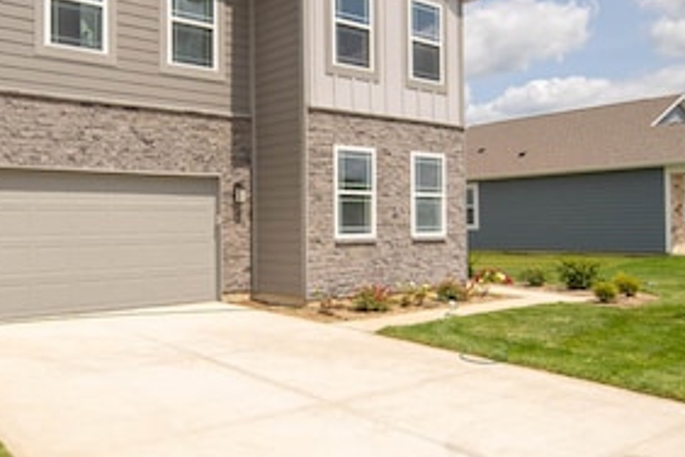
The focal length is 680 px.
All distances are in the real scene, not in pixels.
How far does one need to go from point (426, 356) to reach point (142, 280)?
5448 millimetres

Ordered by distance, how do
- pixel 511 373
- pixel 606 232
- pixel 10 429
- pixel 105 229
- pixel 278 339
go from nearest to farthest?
pixel 10 429 → pixel 511 373 → pixel 278 339 → pixel 105 229 → pixel 606 232

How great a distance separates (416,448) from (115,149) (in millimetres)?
7716

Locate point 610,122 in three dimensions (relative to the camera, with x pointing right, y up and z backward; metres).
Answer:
(9.59, 3.76, -23.50)

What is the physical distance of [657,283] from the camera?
1419 centimetres

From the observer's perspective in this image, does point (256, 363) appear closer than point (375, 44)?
Yes

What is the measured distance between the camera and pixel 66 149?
10299 millimetres

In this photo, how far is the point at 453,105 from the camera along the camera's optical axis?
13.4 meters

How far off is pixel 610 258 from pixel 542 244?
356 centimetres

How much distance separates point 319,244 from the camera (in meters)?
11.3

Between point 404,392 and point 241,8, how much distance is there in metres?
8.41

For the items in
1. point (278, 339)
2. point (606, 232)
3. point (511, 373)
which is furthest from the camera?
point (606, 232)

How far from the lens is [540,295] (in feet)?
41.0

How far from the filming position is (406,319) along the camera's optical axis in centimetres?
1003

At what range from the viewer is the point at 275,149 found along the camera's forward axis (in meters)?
11.7

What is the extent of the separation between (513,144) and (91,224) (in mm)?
18137

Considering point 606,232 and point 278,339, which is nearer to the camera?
point 278,339

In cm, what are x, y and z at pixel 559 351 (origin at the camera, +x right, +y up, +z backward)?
(250, -139, -768)

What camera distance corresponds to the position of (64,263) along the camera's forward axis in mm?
10442

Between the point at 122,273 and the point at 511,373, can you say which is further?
the point at 122,273

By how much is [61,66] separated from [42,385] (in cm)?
555

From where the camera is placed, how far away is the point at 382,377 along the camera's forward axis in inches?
262

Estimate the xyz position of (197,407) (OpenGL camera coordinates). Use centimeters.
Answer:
(-114, -144, -573)
